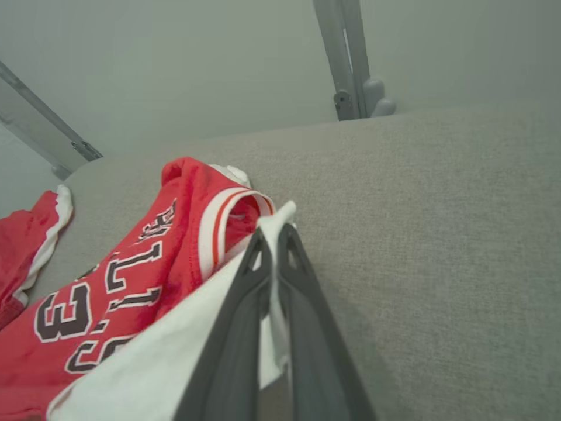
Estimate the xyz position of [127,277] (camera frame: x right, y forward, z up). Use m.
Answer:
(-0.109, 0.198, -0.048)

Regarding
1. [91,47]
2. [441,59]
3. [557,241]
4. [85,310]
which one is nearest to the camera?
[557,241]

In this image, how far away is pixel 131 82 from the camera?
0.740 metres

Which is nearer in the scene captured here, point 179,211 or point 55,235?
point 179,211

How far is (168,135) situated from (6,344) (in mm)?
738

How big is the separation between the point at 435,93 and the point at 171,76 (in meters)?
0.591

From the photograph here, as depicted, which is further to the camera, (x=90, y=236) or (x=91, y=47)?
(x=91, y=47)

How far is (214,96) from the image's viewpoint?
70.3 cm

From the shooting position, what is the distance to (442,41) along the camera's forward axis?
19.24 inches

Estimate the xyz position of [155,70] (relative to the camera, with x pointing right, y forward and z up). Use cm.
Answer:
(-31.0, 68.6, 34.7)

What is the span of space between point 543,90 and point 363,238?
1.750 ft

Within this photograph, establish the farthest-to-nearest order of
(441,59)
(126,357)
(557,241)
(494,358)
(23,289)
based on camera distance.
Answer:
(441,59), (23,289), (557,241), (494,358), (126,357)

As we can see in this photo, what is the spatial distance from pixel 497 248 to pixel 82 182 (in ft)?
1.921

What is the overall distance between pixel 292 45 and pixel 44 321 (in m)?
0.571

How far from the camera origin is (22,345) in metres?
0.231

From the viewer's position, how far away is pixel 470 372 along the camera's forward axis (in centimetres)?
16.0

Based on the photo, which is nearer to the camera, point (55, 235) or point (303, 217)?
point (303, 217)

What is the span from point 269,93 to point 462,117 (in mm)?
456

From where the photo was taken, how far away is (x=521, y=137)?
0.247 m

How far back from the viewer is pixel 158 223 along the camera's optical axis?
0.720 ft

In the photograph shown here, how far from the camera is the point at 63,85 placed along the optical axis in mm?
819

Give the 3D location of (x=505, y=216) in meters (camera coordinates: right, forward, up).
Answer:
(0.157, 0.206, -0.004)

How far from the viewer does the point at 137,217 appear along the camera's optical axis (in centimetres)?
35.1
